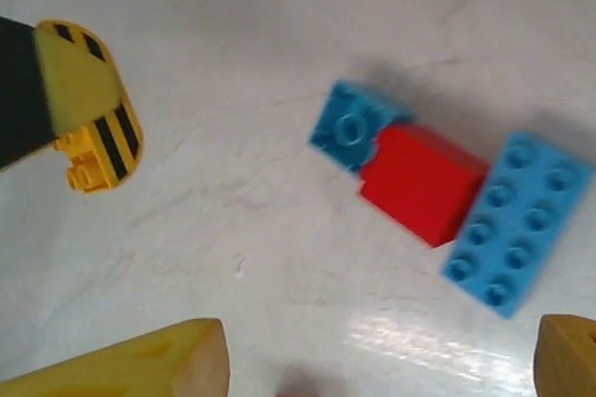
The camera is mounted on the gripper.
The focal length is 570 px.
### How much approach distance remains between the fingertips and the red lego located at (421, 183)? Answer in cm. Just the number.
11.4

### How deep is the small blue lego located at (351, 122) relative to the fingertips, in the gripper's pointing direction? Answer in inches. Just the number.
5.9

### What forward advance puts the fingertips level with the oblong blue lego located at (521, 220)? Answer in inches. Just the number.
3.9

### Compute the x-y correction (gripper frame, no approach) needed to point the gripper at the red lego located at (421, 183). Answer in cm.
1.7 right; 3.8 down

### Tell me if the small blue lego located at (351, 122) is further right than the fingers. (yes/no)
No

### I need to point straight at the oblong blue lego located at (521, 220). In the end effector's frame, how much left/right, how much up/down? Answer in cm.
5.1 right; 4.4 down

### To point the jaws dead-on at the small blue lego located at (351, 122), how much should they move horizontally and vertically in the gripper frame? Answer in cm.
1.0 left; 3.0 down

